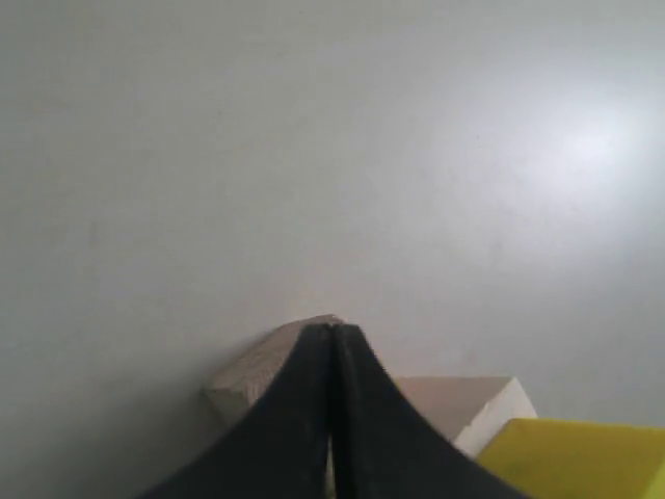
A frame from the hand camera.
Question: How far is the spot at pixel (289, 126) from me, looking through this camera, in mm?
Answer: about 267 millimetres

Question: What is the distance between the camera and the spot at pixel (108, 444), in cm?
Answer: about 19.2 centimetres

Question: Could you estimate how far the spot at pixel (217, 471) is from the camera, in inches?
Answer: about 2.5 inches

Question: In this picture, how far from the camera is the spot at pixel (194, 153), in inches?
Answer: about 9.4 inches

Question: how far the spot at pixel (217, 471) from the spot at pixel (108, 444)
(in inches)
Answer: about 6.1 inches

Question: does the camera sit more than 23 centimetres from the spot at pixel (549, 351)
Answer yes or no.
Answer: yes

